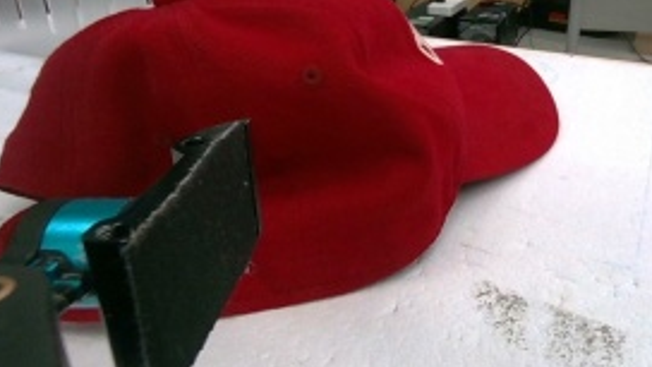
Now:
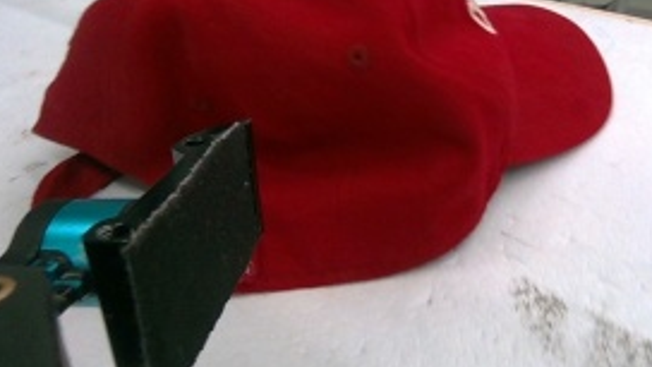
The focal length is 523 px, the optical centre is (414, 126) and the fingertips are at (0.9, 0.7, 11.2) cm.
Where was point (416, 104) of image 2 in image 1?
[369, 117]
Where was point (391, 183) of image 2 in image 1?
[351, 197]
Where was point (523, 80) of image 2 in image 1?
[472, 107]
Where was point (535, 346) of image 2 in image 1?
[499, 340]
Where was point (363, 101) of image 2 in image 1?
[319, 118]
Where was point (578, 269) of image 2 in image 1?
[536, 269]
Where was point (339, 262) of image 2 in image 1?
[305, 281]
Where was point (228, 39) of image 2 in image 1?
[189, 66]
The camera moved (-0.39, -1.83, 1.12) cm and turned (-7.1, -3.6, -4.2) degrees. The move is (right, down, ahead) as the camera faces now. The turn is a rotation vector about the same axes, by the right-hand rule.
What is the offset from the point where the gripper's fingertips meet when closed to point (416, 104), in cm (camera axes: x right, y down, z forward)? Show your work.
Same point in image 1: (369, 117)
Lens distortion: small
With the camera's turn undone = (369, 117) rotated by (7.1, 3.6, 4.2) degrees = (405, 50)
Shift in y = 50 - 104 = -54 px
Pixels from centre = 50 - 126 = -76 px
Depth = (focal length * move down - pixels from centre * move ahead) / shift = (523 * (-1.83) - (-76) * 1.12) / (-54) = (-957.09 - (-85.12)) / (-54) = -871.97 / (-54) = 16.1 cm
Right of the camera = (x - centre x) * depth / focal length = (416 - 414) * 16.1 / 523 = 0.1 cm
Down from the camera = (y - centre y) * depth / focal length = (104 - 126) * 16.1 / 523 = -0.7 cm
Offset = (right, down, depth) - fingertips = (0.1, -0.7, 16.1) - (0.9, 0.7, 11.2) = (-0.8, -1.4, 4.9) cm
Between the fingers? no
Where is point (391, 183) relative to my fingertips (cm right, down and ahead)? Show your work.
Same point in image 1: (351, 197)
Lens distortion: small
With the camera's turn undone = (351, 197) rotated by (7.1, 3.6, 4.2) degrees = (382, 128)
Shift in y = 128 - 183 = -55 px
Pixels from centre = 128 - 126 = 2 px
Depth = (focal length * move down - pixels from centre * move ahead) / shift = (523 * (-1.83) - 2 * 1.12) / (-55) = (-957.09 - 2.24) / (-55) = -959.33 / (-55) = 17.4 cm
Right of the camera = (x - centre x) * depth / focal length = (391 - 414) * 17.4 / 523 = -0.8 cm
Down from the camera = (y - centre y) * depth / focal length = (183 - 126) * 17.4 / 523 = 1.9 cm
Offset = (right, down, depth) - fingertips = (-0.8, 1.9, 17.4) - (0.9, 0.7, 11.2) = (-1.7, 1.2, 6.2) cm
Between the fingers? no
